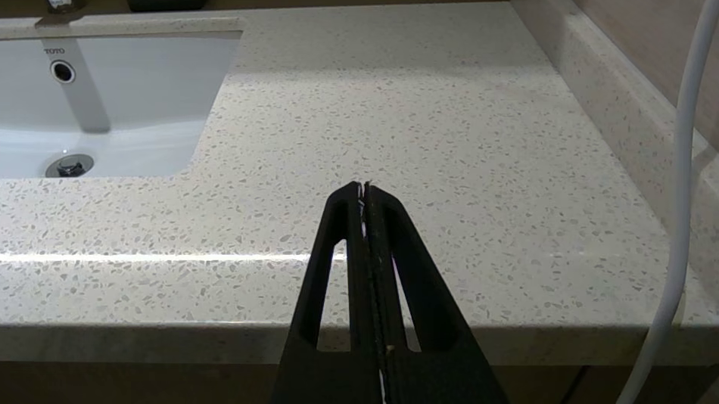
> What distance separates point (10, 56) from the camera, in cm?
Approx. 57.1 cm
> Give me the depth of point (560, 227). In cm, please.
Approx. 28.4 cm
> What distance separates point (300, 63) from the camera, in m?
Approx. 0.460 m
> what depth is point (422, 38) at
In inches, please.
Approx. 19.2 in
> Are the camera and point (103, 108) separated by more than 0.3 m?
Yes
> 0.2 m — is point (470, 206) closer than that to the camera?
No
